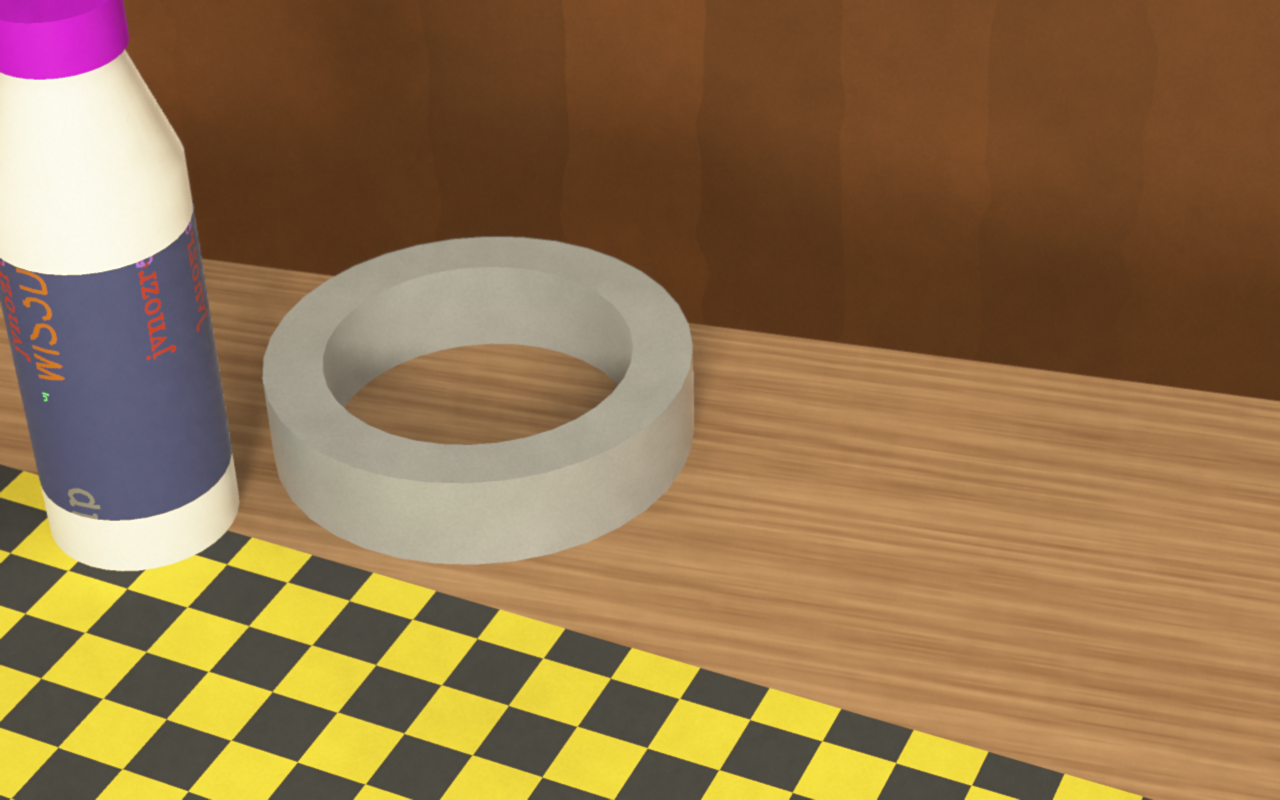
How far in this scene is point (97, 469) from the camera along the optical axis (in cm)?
55.9

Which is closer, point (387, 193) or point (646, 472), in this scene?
point (646, 472)

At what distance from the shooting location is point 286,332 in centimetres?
61.3

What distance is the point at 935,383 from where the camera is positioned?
2.061 ft

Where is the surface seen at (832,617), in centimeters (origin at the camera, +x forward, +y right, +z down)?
(55.6, 4.3, 4.9)

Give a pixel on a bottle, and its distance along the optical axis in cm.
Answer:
[106, 295], 53.2 cm

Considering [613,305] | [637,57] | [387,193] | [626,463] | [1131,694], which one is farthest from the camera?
[387,193]

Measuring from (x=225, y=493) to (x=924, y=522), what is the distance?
16.5 cm

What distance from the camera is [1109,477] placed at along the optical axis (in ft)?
1.951

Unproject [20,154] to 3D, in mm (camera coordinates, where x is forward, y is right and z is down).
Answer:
(518, -130, -52)

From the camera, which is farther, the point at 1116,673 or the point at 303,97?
the point at 303,97

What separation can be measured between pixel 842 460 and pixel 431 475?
105mm

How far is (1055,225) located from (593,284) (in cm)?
30.1

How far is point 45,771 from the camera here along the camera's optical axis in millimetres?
524

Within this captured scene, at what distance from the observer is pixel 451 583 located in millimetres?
570

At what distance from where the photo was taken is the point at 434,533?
1.872 feet

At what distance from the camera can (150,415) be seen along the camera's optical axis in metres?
0.554

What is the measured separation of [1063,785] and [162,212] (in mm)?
226
